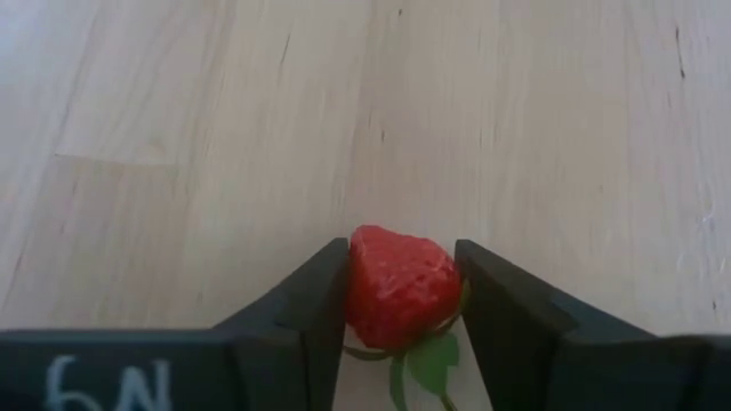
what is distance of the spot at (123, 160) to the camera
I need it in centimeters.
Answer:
Around 12.0 centimeters.
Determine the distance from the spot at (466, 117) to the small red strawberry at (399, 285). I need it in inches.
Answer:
Around 2.7 inches.
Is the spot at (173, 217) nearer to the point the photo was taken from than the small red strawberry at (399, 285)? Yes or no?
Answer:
No.
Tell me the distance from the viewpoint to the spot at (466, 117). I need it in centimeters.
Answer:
Around 13.0 centimeters.
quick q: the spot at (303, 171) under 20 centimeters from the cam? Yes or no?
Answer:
Yes.
